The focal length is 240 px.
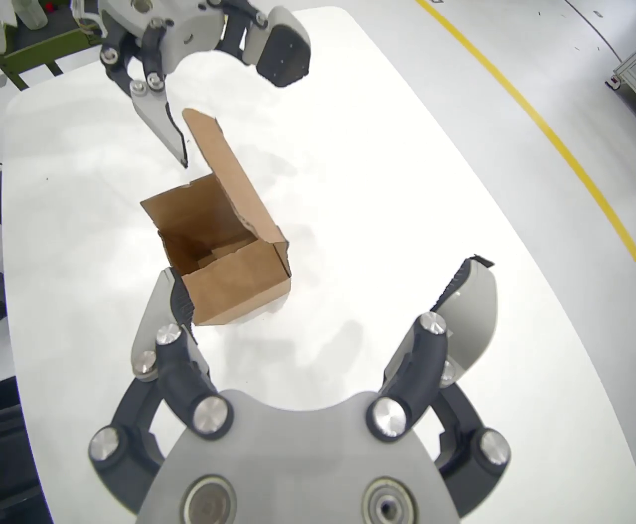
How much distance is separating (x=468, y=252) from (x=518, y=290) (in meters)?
0.076

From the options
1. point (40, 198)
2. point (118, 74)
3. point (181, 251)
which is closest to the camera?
point (118, 74)

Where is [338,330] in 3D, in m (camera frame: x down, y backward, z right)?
(0.081, -0.254, 0.036)

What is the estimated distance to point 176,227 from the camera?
0.687 feet

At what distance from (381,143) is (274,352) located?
299 mm

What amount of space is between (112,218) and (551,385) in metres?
0.548

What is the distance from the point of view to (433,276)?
27.2cm

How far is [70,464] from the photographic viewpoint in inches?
8.24

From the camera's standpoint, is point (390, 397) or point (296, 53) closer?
point (390, 397)

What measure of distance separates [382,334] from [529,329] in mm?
182

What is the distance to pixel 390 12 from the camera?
4.972 feet

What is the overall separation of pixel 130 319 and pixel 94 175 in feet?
0.633

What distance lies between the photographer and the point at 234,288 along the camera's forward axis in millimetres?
173

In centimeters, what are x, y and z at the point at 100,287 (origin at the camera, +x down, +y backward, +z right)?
(3.5, -25.8, -22.1)

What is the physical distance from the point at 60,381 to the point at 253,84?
43.3 centimetres

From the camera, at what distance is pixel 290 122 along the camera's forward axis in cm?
32.6

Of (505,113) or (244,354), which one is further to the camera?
(505,113)

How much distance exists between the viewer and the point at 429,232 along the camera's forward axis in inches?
11.27

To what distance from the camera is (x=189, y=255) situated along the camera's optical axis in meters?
0.246

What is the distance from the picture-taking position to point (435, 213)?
0.964ft

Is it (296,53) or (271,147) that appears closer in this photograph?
(296,53)

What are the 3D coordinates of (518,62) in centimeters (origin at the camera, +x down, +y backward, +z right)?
(-134.6, -146.0, 152.3)

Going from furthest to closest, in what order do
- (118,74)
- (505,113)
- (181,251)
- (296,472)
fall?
(505,113) → (181,251) → (118,74) → (296,472)
